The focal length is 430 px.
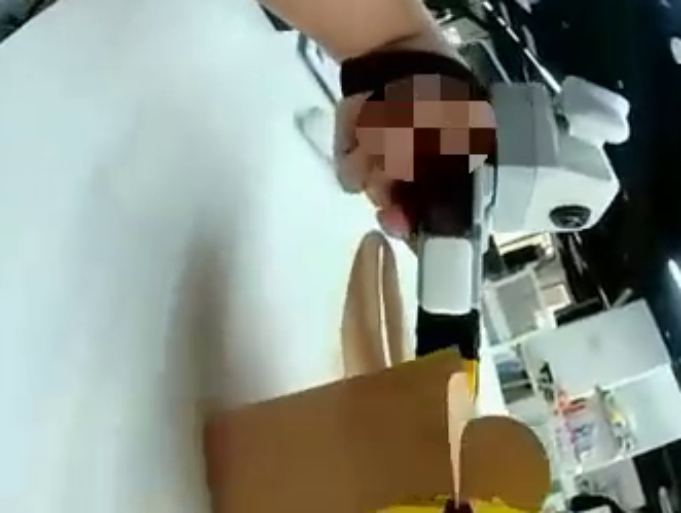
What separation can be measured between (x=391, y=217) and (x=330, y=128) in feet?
0.919

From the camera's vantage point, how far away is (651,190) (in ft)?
11.056

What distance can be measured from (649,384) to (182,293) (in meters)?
4.325

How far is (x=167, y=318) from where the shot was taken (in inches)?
7.87

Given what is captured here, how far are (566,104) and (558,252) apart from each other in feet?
17.992

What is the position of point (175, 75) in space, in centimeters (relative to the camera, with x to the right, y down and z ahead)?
(-11.8, -12.1, 26.2)

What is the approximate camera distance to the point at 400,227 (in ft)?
0.649

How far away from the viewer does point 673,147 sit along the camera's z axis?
8.954 feet

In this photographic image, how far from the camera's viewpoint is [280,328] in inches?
11.36

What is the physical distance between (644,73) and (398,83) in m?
3.843

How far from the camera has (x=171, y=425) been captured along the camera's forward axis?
6.86 inches

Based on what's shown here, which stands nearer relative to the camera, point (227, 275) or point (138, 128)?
point (138, 128)

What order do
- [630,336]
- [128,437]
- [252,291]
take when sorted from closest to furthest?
[128,437]
[252,291]
[630,336]

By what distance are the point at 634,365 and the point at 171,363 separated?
16.612 ft

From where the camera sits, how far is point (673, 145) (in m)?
2.719

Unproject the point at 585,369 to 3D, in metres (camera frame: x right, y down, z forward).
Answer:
(2.656, 1.245, 4.110)

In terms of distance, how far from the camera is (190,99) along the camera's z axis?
272 millimetres

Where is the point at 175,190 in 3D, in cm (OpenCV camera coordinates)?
(-9.6, -3.8, 23.7)

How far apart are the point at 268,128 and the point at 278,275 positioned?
0.141 m

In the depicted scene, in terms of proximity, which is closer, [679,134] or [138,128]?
[138,128]

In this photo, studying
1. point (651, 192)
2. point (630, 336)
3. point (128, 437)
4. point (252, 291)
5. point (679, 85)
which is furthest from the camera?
point (630, 336)

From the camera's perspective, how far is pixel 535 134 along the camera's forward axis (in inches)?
7.10

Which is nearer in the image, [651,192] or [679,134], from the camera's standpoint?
[679,134]
